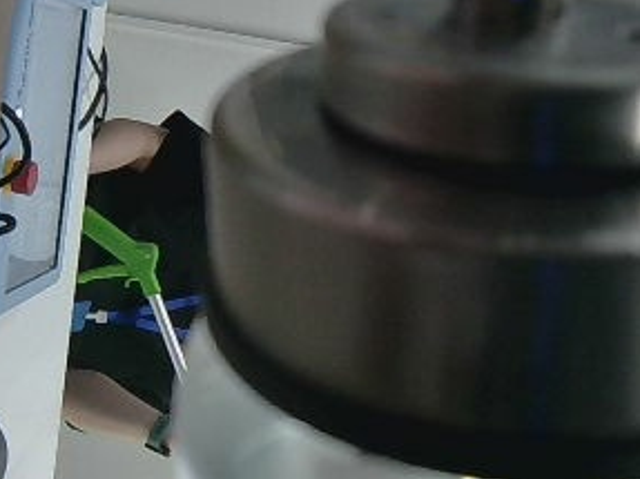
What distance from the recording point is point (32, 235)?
97.1 centimetres

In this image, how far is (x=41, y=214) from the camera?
0.988 metres

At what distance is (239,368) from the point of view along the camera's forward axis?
333 mm

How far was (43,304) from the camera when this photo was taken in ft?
3.697

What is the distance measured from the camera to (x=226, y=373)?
1.100ft
